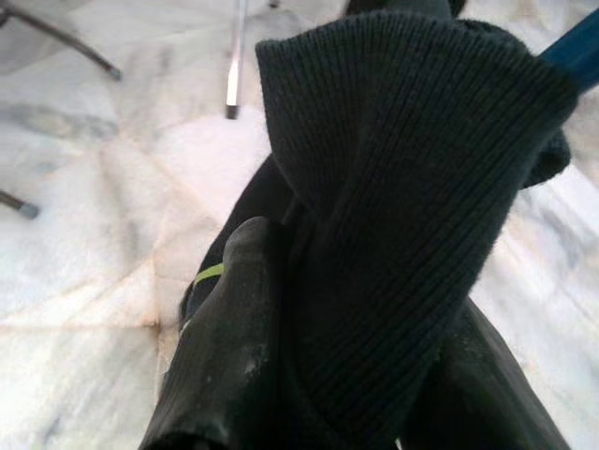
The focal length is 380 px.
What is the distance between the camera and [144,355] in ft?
2.173

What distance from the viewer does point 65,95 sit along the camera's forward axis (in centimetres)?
86.6

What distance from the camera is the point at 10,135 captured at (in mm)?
820

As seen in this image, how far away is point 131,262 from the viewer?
72.5cm

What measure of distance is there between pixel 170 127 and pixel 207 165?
13.5 cm

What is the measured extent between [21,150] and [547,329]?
1177 mm

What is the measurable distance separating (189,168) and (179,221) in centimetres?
12.6

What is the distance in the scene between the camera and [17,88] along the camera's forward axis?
86.5cm

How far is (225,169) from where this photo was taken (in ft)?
2.674

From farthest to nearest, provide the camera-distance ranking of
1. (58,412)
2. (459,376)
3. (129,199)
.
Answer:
(129,199), (58,412), (459,376)

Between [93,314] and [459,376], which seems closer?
[459,376]

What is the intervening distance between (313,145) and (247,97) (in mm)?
892

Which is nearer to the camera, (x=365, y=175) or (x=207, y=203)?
(x=365, y=175)

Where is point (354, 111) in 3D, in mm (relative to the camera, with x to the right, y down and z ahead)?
(9, -19, 61)

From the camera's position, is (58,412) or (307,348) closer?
(307,348)

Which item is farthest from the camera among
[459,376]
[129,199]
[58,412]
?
[129,199]

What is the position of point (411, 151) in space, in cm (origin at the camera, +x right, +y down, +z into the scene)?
(1.6, -1.1, 5.6)

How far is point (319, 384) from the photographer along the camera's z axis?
5.8 cm

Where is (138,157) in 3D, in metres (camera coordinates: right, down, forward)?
(-0.354, -0.155, 0.817)

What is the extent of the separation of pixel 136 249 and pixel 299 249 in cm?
73.4

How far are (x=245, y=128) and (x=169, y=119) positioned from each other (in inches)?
6.91

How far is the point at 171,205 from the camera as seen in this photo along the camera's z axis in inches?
30.59

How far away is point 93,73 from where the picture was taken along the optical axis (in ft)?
2.932
